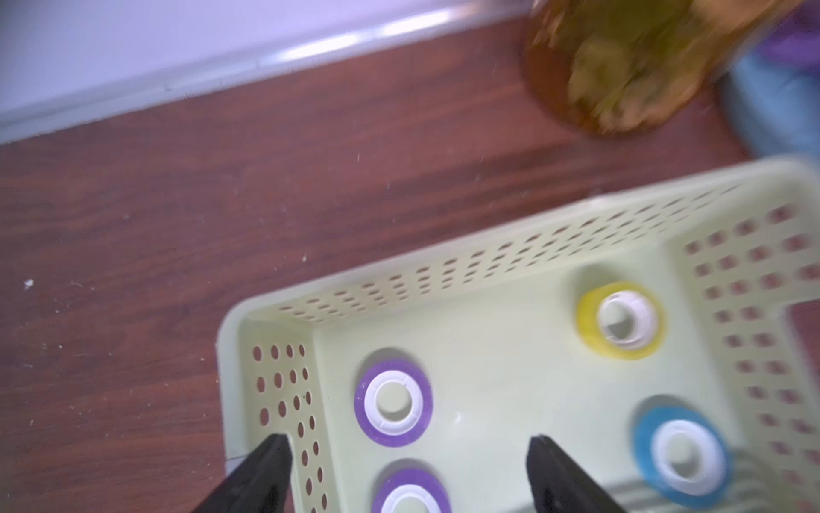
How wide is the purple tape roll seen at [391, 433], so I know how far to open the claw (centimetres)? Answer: About 5.3 centimetres.
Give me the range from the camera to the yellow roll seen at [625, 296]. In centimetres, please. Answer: I'd say 19.8 centimetres.
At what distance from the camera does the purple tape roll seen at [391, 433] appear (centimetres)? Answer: I'd estimate 19.2 centimetres.
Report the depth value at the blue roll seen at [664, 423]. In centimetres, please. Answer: 18.5 centimetres, roughly.
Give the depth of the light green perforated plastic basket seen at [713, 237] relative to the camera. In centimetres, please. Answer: About 18.8 centimetres from the camera.
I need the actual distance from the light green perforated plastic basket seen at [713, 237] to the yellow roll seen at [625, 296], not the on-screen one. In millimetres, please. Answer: Best guess: 63 millimetres.
